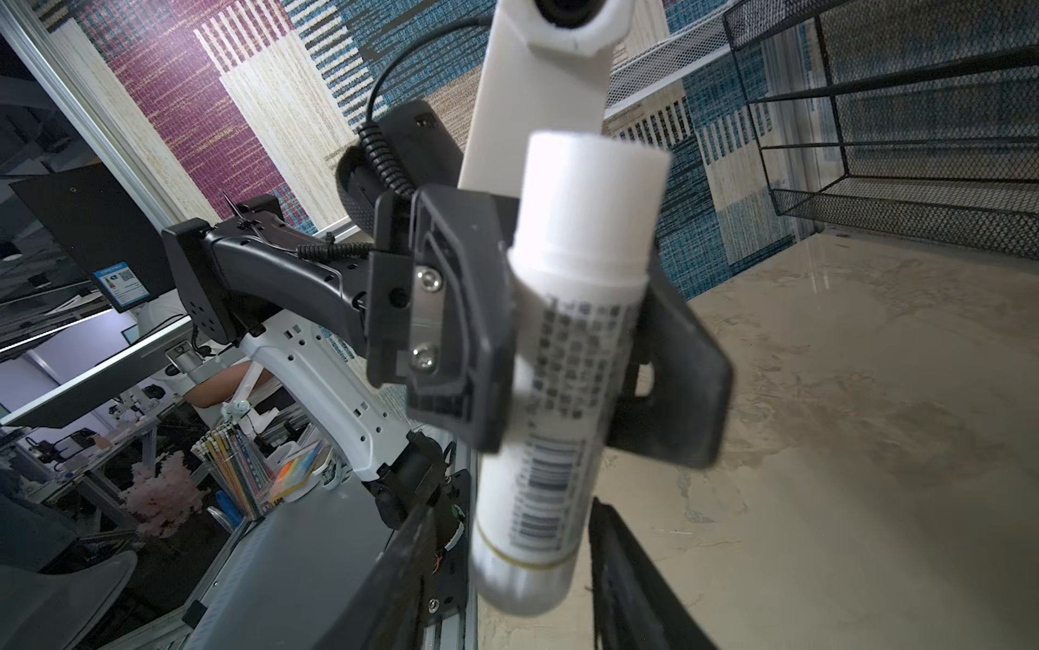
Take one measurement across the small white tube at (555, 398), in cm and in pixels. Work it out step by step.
Actual size ≈ 8.6 cm
Opposite edges: (517, 614), (602, 136)
Size in the image = sqrt((602 - 517)^2 + (614 - 136)^2) = 485 px
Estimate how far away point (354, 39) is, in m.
0.564
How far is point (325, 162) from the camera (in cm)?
61.6
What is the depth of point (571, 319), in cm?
5.7
